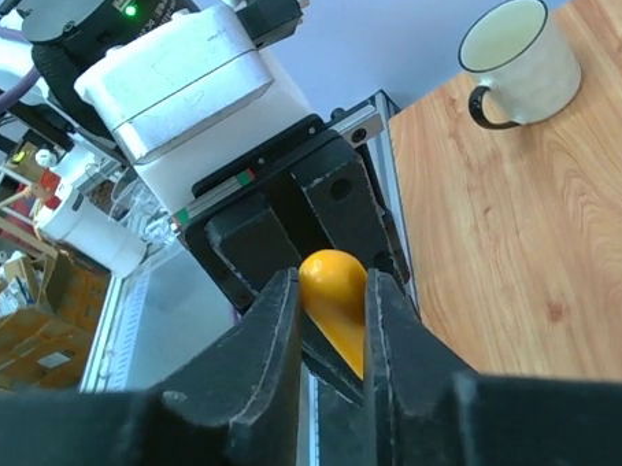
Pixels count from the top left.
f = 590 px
The true width of the mug is 8.6 centimetres.
The camera's distance to the mug comes out to 50.6 centimetres.
In this image, the depth of the yellow screwdriver is roughly 13.2 centimetres.
